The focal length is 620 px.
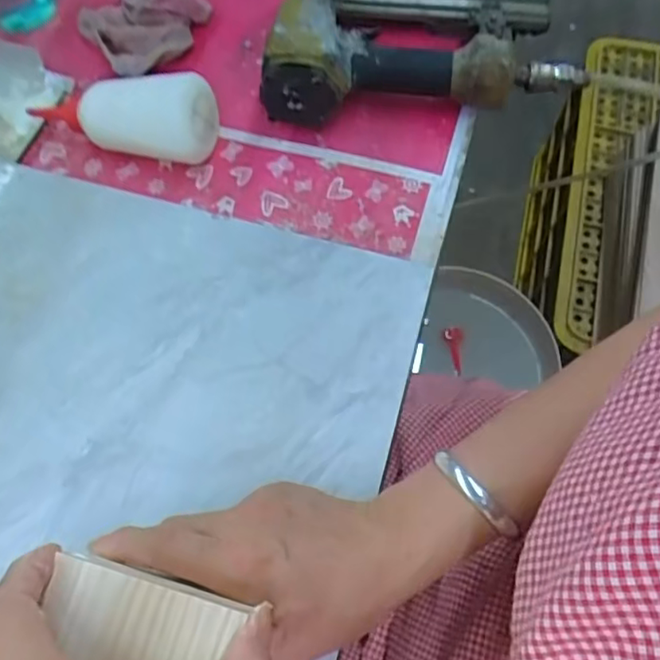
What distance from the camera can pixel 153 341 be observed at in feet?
1.400

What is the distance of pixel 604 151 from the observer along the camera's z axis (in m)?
0.949

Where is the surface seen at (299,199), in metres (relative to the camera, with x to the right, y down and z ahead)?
(-0.024, -0.102, 0.480)

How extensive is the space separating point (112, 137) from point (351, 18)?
23.2 cm

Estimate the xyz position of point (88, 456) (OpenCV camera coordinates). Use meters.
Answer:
(-0.156, 0.082, 0.397)

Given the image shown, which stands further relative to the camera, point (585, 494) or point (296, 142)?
point (296, 142)

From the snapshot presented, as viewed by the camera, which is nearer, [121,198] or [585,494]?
[585,494]

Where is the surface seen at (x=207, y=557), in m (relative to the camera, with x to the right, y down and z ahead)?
(-0.058, 0.108, 0.292)

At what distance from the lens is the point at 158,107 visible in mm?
453

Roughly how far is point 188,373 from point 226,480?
3.03 inches

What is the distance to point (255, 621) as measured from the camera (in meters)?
0.251

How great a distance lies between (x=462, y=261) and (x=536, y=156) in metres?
0.308

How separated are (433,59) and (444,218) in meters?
0.131

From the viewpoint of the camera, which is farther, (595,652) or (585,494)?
(585,494)

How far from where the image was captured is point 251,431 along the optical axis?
0.402 meters

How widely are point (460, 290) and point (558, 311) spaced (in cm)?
15.6

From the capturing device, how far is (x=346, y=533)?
316mm

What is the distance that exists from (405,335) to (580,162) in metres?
0.730

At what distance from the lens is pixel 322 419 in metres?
0.402

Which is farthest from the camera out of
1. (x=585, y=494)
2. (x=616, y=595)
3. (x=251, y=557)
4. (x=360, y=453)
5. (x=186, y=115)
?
(x=186, y=115)

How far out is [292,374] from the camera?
416mm

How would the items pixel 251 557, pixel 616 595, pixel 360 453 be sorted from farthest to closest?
pixel 360 453 > pixel 251 557 > pixel 616 595

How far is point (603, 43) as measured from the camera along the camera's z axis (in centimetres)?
101.4
